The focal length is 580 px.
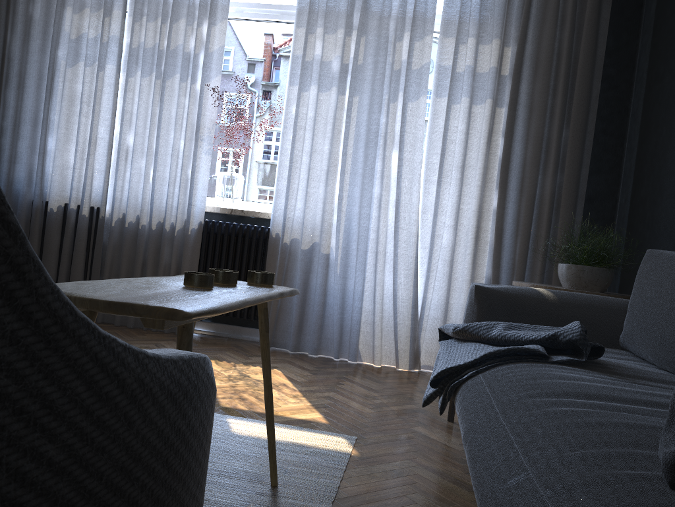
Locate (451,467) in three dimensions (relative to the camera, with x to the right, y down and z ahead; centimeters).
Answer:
(37, 67, 191)

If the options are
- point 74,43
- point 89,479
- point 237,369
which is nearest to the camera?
point 89,479

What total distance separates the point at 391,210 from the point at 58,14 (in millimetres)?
2523

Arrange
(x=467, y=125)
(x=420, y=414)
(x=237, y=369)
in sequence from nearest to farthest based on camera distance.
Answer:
(x=420, y=414), (x=237, y=369), (x=467, y=125)

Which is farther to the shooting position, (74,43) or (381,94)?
(74,43)

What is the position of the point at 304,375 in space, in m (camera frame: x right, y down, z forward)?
(-0.17, 0.57, 2.99)

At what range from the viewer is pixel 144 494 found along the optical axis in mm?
367

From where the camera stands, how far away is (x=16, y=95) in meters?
3.85

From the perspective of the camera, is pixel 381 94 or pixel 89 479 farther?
pixel 381 94

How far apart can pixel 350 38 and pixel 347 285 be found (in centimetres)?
148

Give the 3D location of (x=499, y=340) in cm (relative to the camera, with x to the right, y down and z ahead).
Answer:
(52, 25, 186)

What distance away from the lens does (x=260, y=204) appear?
13.1 feet

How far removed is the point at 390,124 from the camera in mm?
3436

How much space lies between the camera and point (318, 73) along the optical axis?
357cm

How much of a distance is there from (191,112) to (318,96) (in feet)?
2.64

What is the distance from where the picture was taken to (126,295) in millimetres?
958

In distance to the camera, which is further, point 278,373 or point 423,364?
point 423,364

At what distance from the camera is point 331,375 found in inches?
120

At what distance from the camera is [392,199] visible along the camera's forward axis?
11.5 ft

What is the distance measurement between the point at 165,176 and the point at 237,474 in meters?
2.51

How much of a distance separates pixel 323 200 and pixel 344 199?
15cm

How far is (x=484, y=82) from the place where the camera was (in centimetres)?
339

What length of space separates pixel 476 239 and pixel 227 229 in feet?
5.03
